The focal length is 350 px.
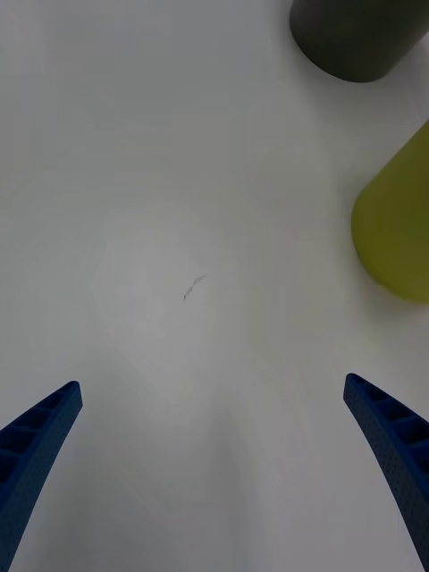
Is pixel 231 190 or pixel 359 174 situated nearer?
pixel 231 190

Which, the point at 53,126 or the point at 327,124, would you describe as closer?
the point at 53,126

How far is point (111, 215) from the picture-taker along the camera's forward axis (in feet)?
1.049

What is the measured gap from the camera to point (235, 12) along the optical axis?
1.390 ft

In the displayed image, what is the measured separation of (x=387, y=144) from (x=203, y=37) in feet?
0.837

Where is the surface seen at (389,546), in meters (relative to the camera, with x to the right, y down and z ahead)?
(0.161, 0.233, 0.314)

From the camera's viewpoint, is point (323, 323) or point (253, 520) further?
point (323, 323)

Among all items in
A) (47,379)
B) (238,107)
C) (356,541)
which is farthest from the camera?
(238,107)

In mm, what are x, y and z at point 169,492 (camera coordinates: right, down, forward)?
(-33, 160, 274)

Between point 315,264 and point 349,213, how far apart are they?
79 millimetres

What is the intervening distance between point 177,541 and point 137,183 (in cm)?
30.5

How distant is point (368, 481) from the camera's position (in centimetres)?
32.3

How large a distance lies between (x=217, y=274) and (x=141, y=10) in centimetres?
31.6

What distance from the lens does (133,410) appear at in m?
0.283

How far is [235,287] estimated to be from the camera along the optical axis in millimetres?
334

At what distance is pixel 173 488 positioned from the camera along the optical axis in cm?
27.6

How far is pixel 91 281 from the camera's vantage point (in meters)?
0.301

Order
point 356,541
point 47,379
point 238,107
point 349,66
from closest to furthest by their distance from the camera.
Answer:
1. point 47,379
2. point 356,541
3. point 238,107
4. point 349,66

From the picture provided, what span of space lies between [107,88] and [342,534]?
1.559 feet

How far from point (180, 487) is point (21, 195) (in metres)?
0.281

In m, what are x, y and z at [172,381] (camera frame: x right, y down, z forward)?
(-0.033, 0.078, 0.296)

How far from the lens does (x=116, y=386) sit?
28.5 cm

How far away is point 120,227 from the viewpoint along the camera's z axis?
319 mm
